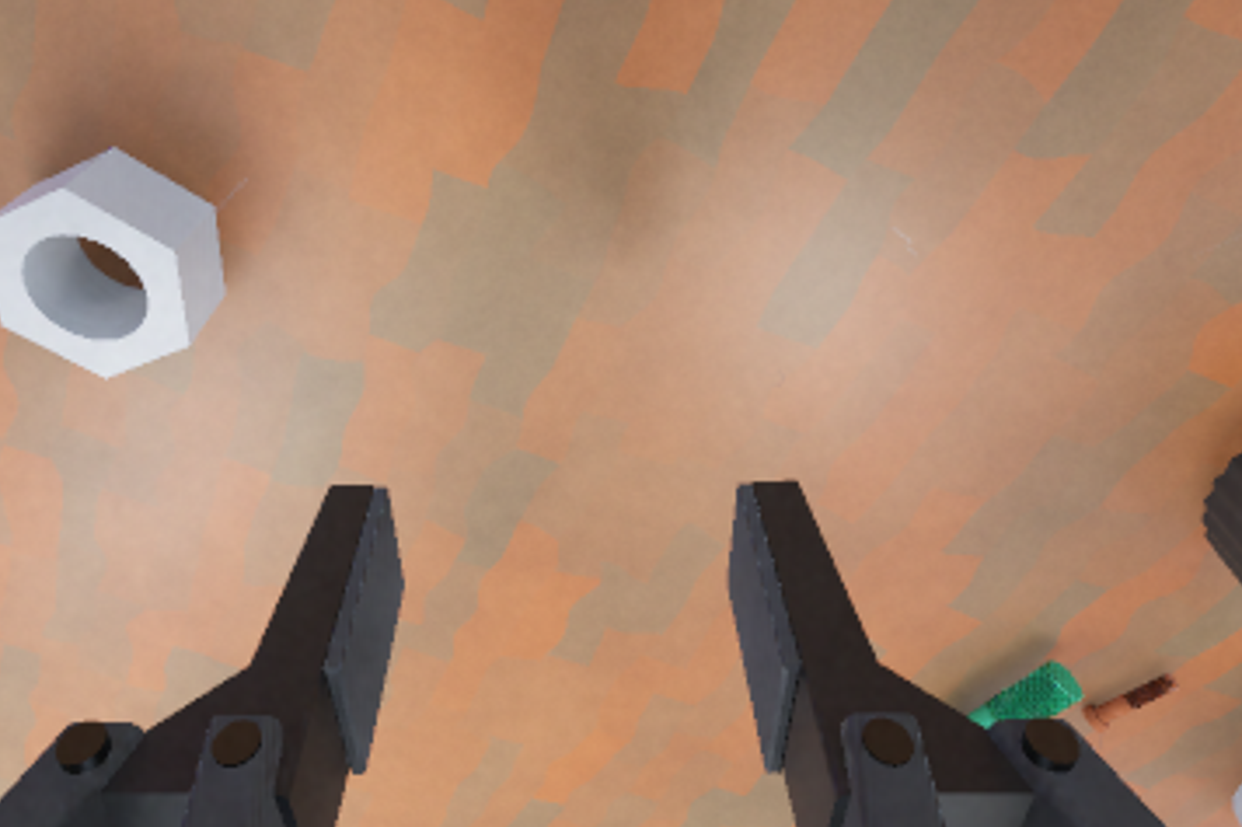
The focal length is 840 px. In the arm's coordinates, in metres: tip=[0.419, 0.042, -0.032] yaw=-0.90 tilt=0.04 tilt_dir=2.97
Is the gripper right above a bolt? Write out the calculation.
Bolt: pixel (1128, 703)
Where the gripper would land: (571, 336)
Error right in the picture ~ 0.135 m
Error up in the picture ~ -0.106 m
Picture right, in the arm's axes = (cos(yaw), sin(yaw)) = (cos(-0.90), sin(-0.90)) = (0.622, -0.783)
Picture up, in the arm's axes = (-sin(yaw), cos(yaw)) = (0.783, 0.622)
Move = error right * picture right + error up * picture up = 0.135 * (0.622, -0.783) + (-0.106) * (0.783, 0.622) = (0.001, -0.172) m
Goal = tip + move = (0.419, 0.042) + (0.001, -0.172) = (0.420, -0.130) m
Distance to move = sqrt(0.001**2 + (-0.172)**2) = 0.172 m
Lined up (within 0.02 m)? 0.172 >= 0.02, so no
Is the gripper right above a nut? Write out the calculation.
Nut: pixel (81, 294)
Where the gripper would land: (571, 336)
Error right in the picture ~ -0.088 m
Error up in the picture ~ 0.015 m
Picture right, in the arm's axes = (cos(yaw), sin(yaw)) = (cos(-0.90), sin(-0.90)) = (0.622, -0.783)
Picture up, in the arm's axes = (-sin(yaw), cos(yaw)) = (0.783, 0.622)
Move = error right * picture right + error up * picture up = -0.088 * (0.622, -0.783) + 0.015 * (0.783, 0.622) = (-0.043, 0.078) m
Goal = tip + move = (0.419, 0.042) + (-0.043, 0.078) = (0.376, 0.120) m
Distance to move = sqrt((-0.043)**2 + 0.078**2) = 0.089 m
Lined up (within 0.02 m)? 0.089 >= 0.02, so no
